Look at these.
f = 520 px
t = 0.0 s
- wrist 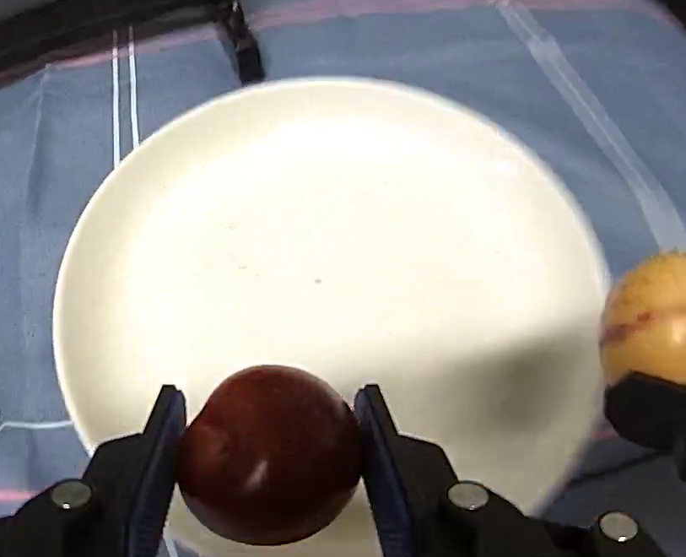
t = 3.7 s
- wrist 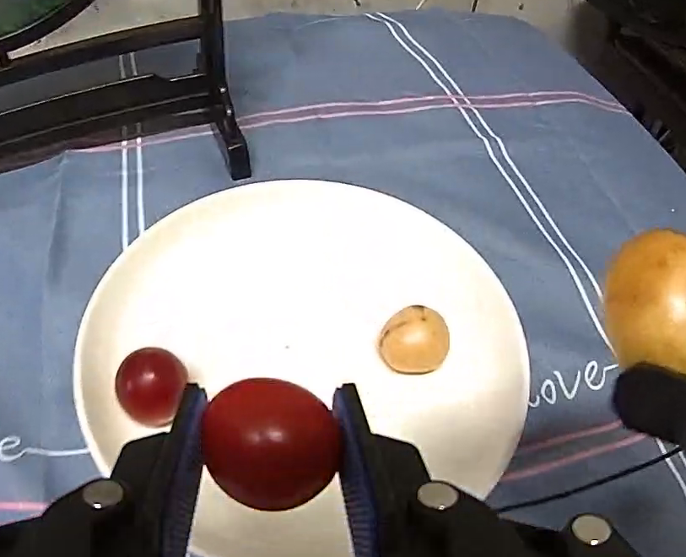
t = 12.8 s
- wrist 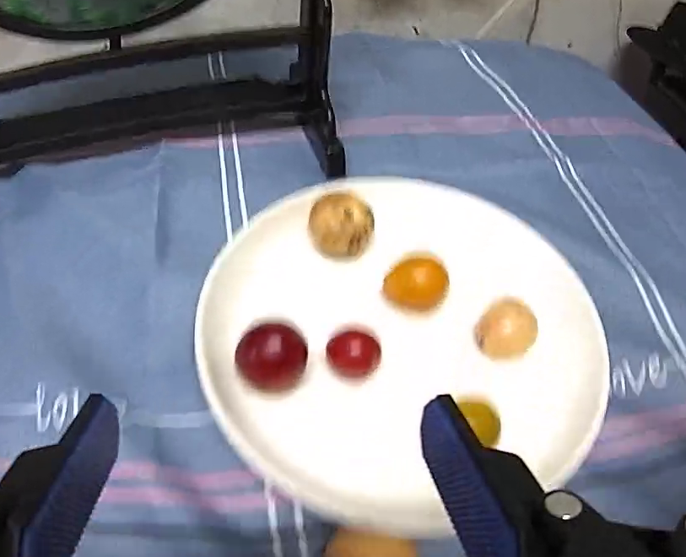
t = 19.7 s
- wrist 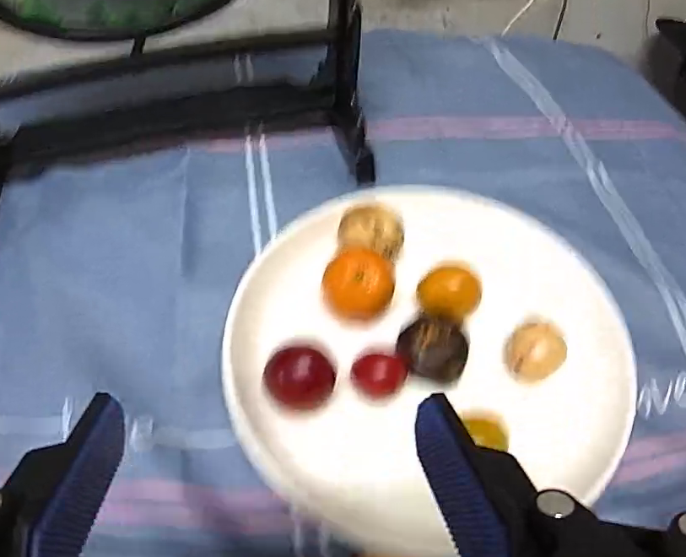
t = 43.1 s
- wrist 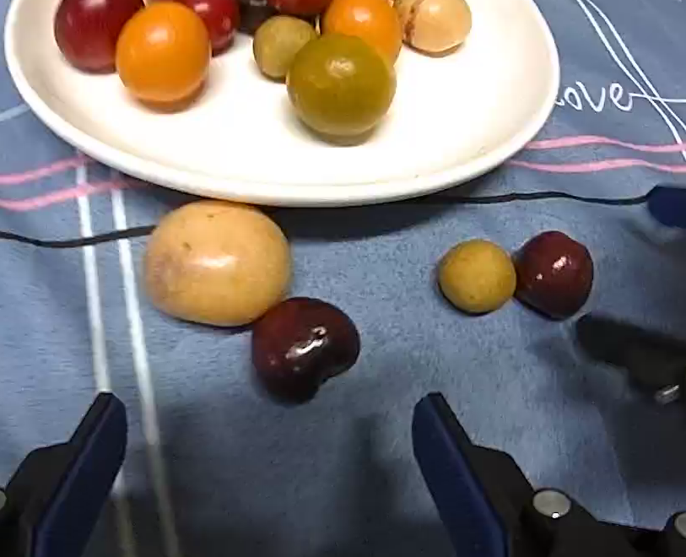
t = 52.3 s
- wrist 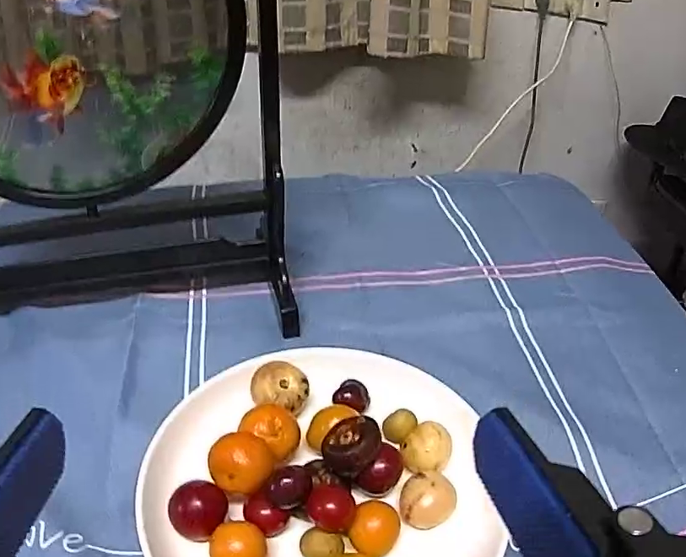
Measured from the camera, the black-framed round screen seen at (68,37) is 13.0 inches away.
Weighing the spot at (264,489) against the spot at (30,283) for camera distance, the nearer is the spot at (264,489).
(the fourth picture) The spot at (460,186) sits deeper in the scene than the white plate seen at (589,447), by 6.2 inches.
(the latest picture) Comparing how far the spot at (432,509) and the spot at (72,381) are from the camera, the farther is the spot at (72,381).
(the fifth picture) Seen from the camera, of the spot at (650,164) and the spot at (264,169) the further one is the spot at (650,164).
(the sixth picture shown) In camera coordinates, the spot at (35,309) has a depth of 18.6 inches.
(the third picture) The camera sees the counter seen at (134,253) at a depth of 13.8 inches.
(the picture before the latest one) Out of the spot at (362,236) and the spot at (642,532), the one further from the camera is the spot at (362,236).
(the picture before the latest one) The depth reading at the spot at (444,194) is 8.1 inches.
